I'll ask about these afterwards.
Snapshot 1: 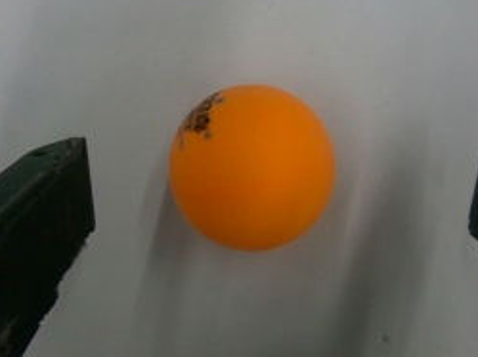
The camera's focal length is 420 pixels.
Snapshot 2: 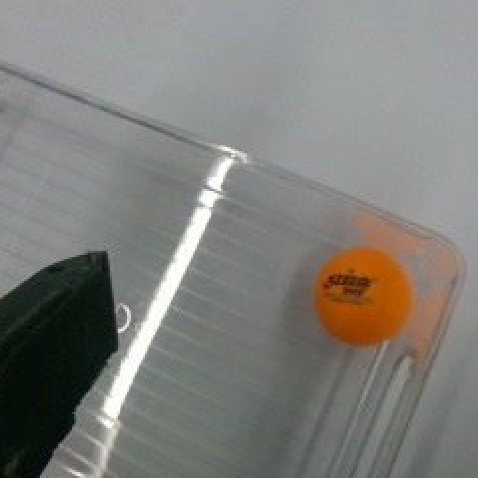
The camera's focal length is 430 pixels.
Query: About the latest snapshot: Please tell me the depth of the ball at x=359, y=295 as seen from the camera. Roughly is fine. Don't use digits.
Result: Sixteen centimetres
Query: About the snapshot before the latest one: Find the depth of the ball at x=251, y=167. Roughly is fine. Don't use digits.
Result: Nine centimetres
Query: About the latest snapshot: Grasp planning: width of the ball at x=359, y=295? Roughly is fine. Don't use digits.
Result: Four centimetres
